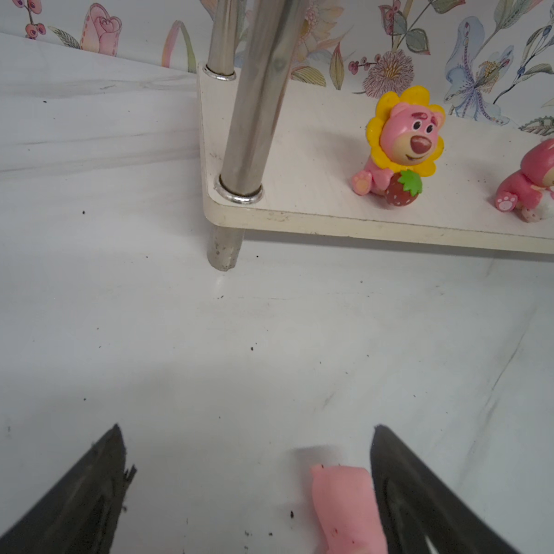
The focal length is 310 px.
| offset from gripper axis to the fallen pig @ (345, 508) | right 4 centimeters, down 6 centimeters |
